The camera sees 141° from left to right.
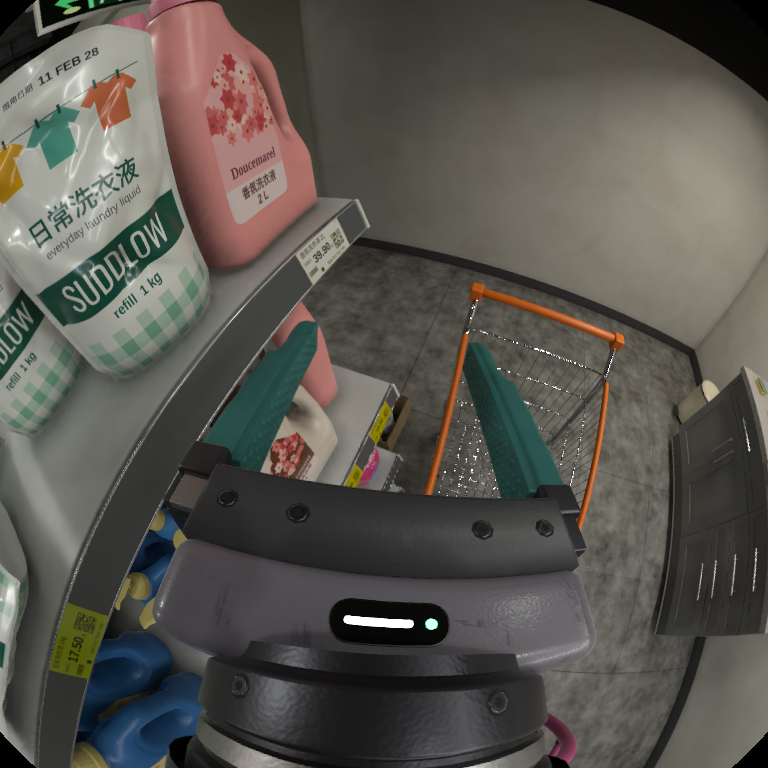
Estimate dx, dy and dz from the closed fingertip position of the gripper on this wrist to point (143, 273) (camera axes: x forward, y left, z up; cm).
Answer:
(0.9, 18.5, 6.2)

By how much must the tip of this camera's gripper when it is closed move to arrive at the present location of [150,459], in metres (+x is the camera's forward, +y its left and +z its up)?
(0.025, 0.187, -0.080)

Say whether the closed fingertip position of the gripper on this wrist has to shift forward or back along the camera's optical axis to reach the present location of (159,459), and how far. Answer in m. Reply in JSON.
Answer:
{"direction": "forward", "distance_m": 0.032}

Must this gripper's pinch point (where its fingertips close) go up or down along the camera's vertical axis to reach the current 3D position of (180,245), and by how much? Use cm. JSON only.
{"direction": "up", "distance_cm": 9.2}

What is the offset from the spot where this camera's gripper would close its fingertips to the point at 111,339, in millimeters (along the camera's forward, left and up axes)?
(8, 214, 13)

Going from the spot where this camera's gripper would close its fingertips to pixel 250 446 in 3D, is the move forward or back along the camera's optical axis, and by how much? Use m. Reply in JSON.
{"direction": "back", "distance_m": 0.082}

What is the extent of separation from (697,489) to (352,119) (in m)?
3.49

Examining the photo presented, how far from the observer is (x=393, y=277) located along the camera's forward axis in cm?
254.1

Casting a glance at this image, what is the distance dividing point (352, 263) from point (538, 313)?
2150 mm

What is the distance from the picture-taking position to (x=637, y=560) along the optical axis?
1203mm

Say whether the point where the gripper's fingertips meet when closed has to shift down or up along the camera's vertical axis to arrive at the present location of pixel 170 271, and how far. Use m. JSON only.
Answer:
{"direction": "up", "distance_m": 0.069}

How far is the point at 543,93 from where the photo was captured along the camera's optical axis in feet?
3.84

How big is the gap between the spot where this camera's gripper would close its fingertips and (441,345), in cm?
199.4

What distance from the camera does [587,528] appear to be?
136.8 centimetres

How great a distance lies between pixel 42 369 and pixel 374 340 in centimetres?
201.8

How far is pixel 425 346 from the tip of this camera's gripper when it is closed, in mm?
1973

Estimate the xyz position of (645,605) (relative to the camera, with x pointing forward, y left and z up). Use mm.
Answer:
(1032, -1535, -1300)

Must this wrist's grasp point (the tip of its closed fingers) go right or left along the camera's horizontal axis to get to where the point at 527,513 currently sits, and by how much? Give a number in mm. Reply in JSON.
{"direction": "right", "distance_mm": 27}

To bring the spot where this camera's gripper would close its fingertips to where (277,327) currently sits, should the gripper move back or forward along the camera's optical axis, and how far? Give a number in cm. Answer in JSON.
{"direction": "forward", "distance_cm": 13.0}

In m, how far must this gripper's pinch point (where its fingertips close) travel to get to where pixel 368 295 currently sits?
2.35
